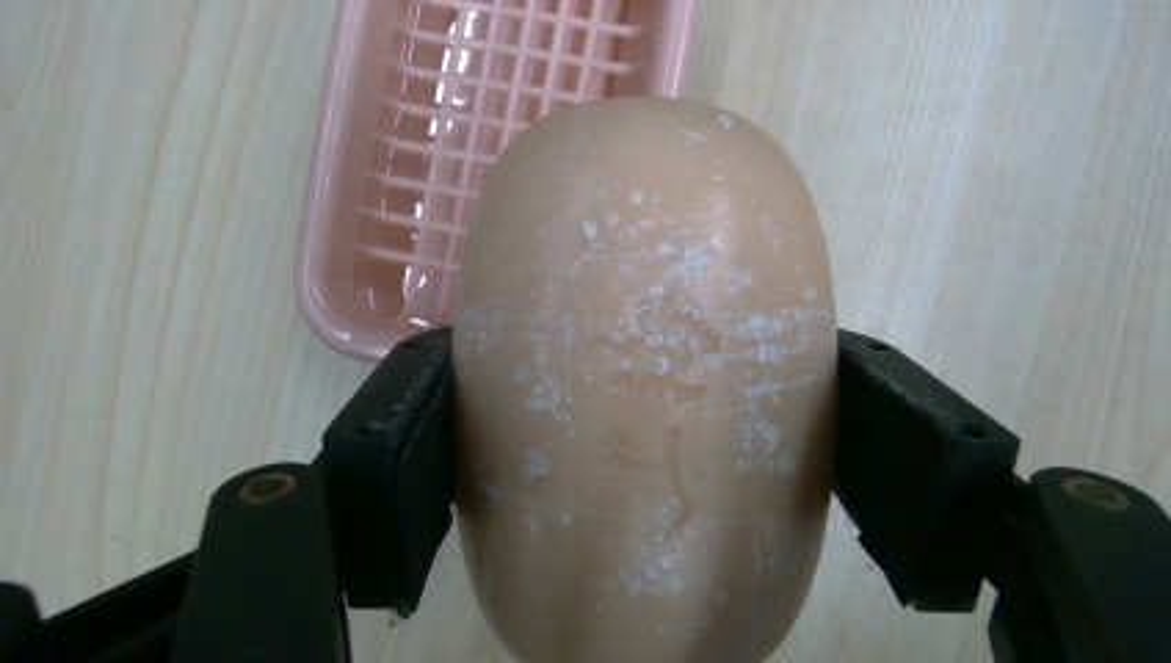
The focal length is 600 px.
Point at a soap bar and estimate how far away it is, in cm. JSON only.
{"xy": [644, 354], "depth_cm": 7.2}
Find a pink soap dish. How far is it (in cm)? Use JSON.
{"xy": [454, 70], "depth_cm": 16.1}
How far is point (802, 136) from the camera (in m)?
0.169
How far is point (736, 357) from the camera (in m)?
0.073
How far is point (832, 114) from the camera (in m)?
0.168
